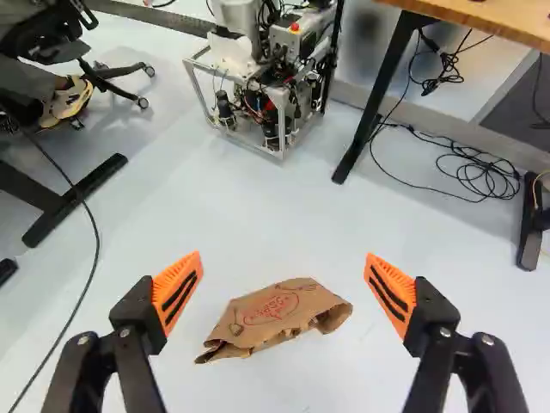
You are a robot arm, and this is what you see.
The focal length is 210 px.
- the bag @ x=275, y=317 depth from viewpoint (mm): 568
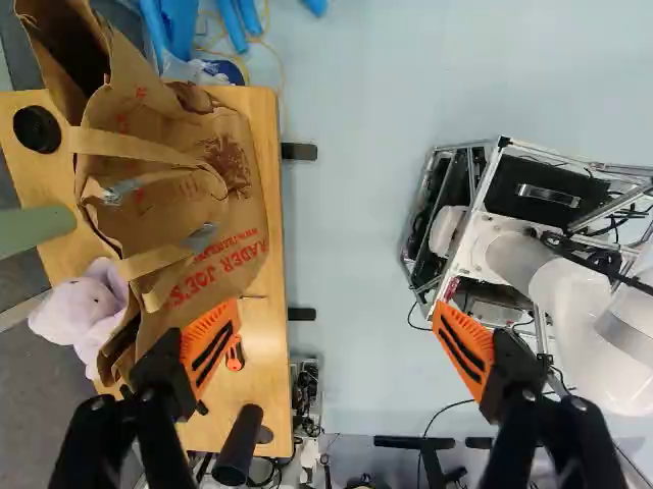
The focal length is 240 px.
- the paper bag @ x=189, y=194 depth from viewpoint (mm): 368
